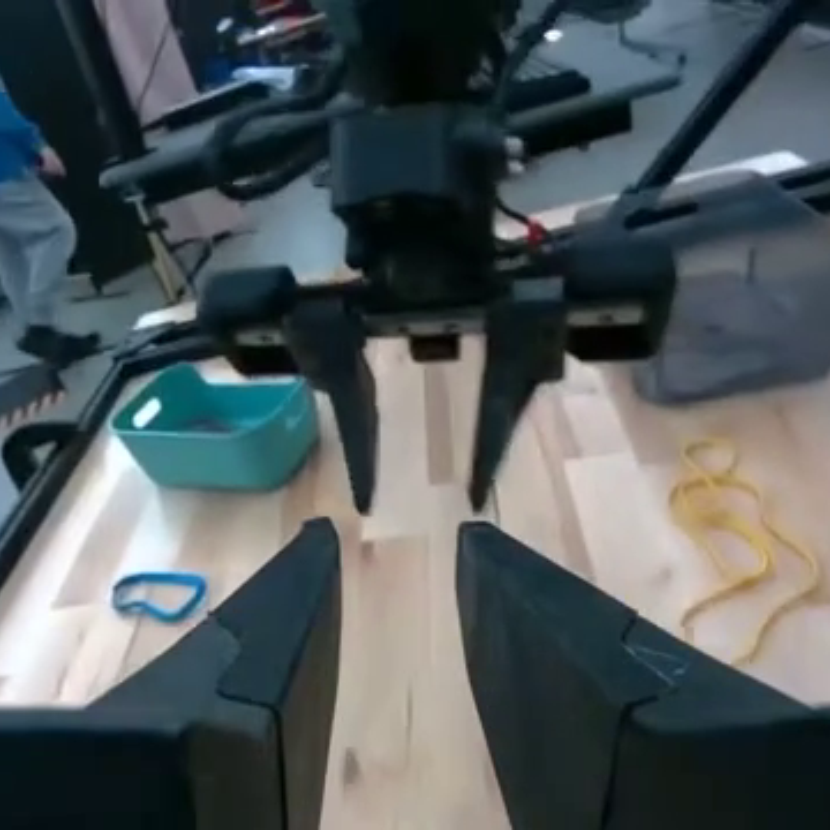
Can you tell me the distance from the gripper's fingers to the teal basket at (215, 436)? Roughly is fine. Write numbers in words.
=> Forty-one centimetres
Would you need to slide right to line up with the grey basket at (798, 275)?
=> Yes
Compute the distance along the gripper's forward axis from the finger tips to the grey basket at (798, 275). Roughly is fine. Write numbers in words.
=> Thirty-four centimetres
